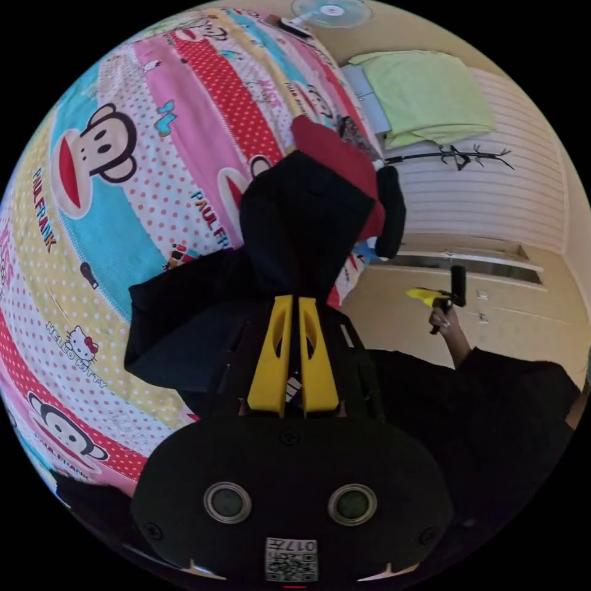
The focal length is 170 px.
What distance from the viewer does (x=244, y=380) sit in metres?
0.07

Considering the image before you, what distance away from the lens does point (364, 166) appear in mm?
362

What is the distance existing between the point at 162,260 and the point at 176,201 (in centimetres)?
9.0

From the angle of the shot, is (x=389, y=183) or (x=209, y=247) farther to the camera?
(x=389, y=183)

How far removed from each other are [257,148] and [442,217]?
2.39 metres

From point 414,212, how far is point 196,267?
249.3 centimetres

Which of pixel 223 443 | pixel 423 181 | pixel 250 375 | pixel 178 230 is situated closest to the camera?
pixel 223 443

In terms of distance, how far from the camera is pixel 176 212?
0.651 feet

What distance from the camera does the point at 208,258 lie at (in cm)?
24.1

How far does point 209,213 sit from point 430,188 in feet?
7.81

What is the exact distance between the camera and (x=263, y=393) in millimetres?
64

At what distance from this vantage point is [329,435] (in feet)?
0.15

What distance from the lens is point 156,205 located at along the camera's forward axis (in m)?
0.17

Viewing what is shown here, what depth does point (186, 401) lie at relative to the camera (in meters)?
0.22

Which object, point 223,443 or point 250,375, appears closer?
point 223,443

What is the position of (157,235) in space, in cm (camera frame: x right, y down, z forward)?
(-20.0, -9.4, 18.6)

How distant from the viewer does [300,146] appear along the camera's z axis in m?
0.29

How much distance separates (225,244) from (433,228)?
2524 mm

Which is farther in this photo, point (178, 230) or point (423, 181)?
point (423, 181)

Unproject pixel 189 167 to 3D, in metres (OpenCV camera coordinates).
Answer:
(-0.170, -0.209, 0.189)

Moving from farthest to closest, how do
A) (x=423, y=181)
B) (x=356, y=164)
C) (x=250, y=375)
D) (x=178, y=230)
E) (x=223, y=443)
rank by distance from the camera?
(x=423, y=181) > (x=356, y=164) > (x=178, y=230) > (x=250, y=375) > (x=223, y=443)

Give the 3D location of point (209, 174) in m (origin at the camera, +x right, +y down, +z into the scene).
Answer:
(-0.145, -0.206, 0.213)

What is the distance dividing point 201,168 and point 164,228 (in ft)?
0.37
